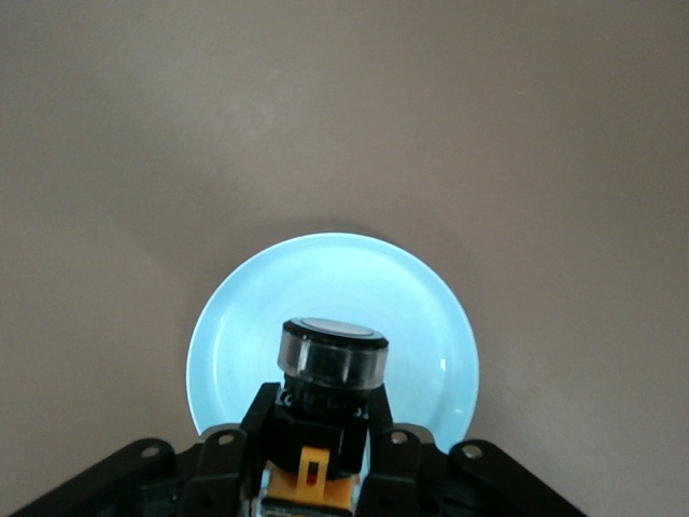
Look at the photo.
Q1. does the camera sit more than 60 cm from the point at (x=531, y=199)
Return a boolean.
A1. False

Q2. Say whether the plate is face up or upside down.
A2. The plate appears to be lying face up.

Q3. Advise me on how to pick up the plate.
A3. Grip the plate gently by its rim and keep it level as you lift it.

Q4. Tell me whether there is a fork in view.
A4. No, there is no fork in view.

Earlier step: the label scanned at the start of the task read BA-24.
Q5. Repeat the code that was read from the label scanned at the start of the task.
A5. The label's code was BA-24.

